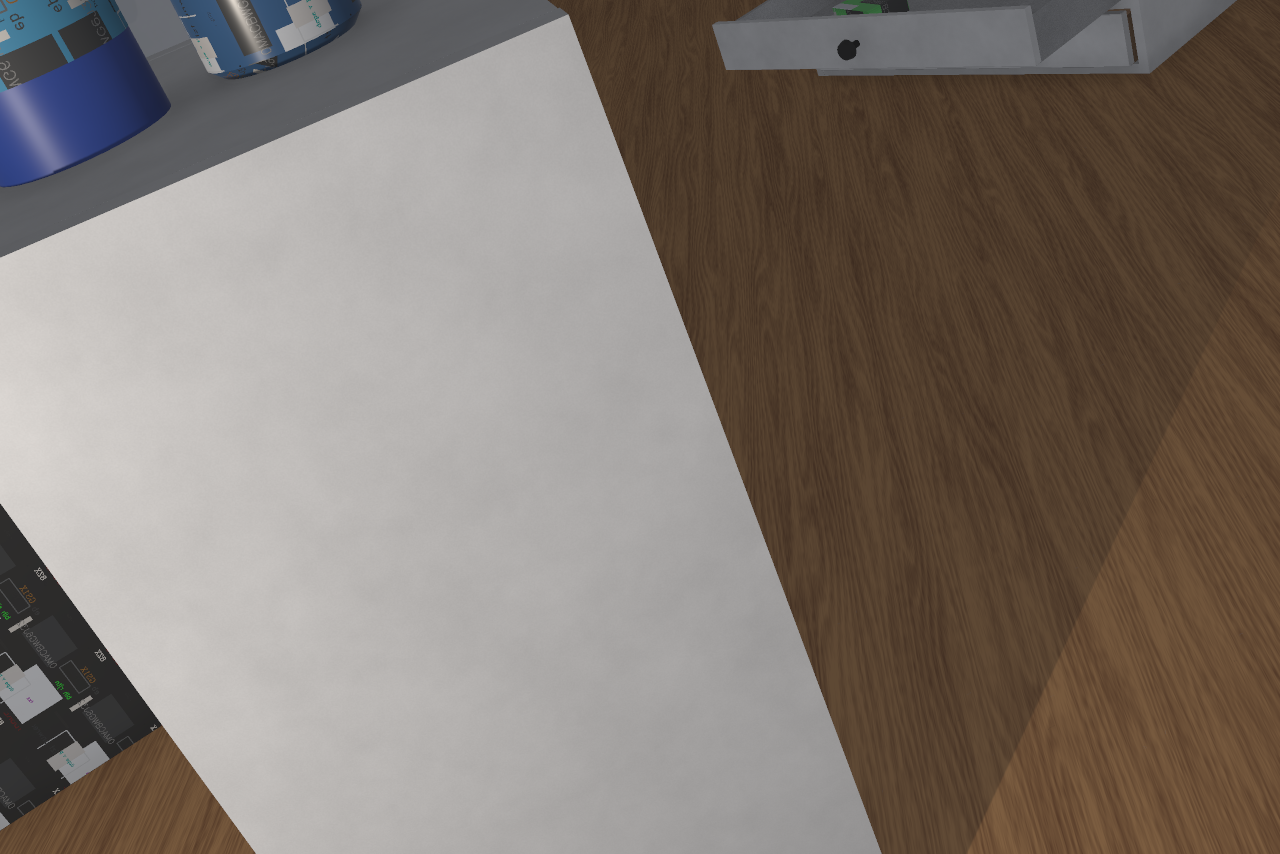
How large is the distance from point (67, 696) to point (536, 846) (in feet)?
2.329

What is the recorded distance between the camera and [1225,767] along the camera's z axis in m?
0.833

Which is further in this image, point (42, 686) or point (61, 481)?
point (42, 686)

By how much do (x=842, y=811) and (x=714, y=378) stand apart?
2.567 ft

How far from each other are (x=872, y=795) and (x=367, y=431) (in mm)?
509

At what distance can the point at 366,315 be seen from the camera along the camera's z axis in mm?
540

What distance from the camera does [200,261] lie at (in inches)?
20.23

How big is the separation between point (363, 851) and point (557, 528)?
0.199 m

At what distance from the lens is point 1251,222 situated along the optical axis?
1.354 m

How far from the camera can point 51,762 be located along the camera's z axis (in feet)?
4.020

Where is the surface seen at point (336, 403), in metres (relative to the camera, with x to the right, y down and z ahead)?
(-0.127, -0.010, 0.553)

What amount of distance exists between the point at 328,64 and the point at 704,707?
35.8cm

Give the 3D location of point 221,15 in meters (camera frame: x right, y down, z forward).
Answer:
(-0.192, -0.188, 0.607)

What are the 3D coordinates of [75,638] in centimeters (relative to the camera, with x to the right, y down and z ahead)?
(-51.2, 19.2, 120.4)

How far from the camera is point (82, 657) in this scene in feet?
3.977

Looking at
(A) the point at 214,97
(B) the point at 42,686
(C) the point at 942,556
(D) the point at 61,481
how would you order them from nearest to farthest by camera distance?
(D) the point at 61,481 → (A) the point at 214,97 → (C) the point at 942,556 → (B) the point at 42,686

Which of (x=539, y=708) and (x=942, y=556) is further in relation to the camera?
(x=942, y=556)

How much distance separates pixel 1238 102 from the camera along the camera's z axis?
1.587 m

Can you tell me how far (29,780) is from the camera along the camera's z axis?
1220 millimetres

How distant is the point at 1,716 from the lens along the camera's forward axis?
46.83 inches

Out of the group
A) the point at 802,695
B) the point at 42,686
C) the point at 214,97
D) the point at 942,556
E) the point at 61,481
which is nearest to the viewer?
the point at 61,481

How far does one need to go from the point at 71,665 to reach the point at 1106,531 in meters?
0.912

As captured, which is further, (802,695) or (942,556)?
(942,556)
